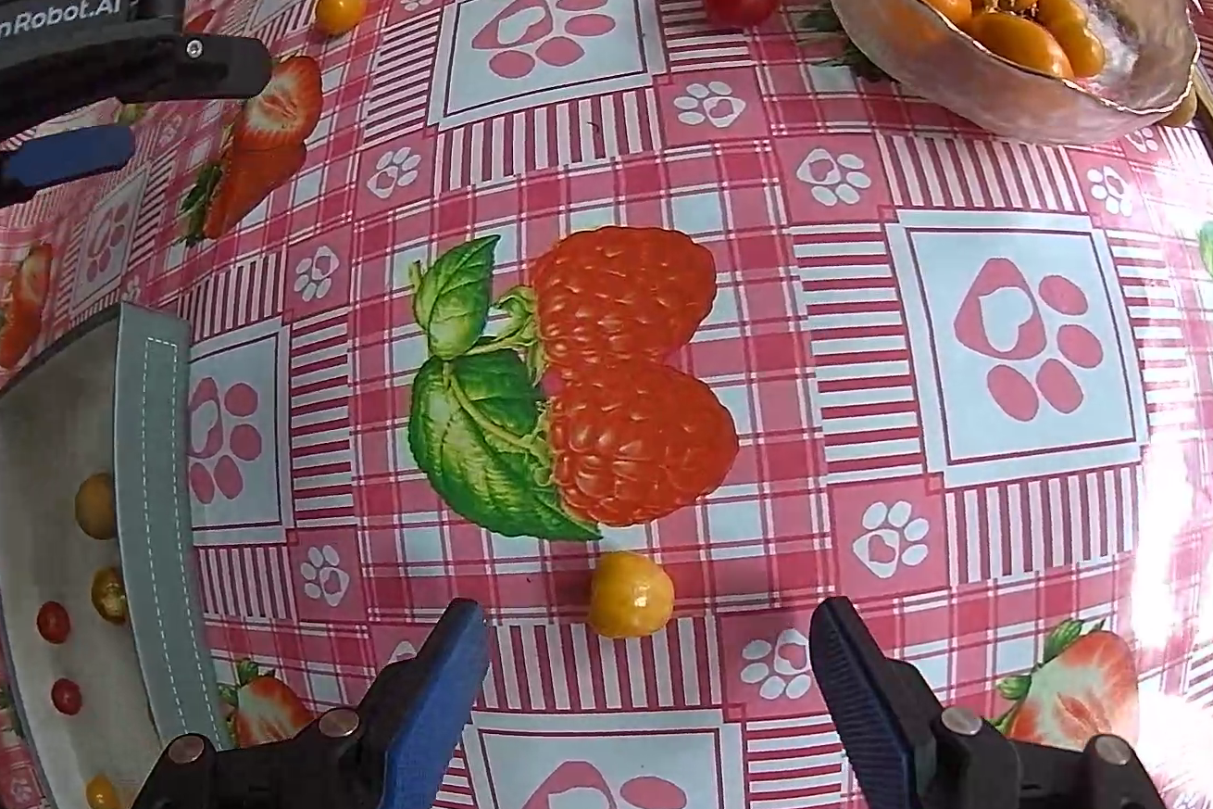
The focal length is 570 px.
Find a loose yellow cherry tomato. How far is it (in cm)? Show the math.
Location: (631, 595)
Endpoints: (589, 592), (675, 600)
Span in the image = sqrt((675 - 589)**2 + (600 - 592)**2) = 86 px
True span ~ 1.9 cm
Distance from the camera = focal length * true span / span in the image = 570 * 1.9 / 86 = 12.6 cm
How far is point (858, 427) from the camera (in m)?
0.13
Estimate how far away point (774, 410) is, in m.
0.13
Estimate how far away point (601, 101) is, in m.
0.14
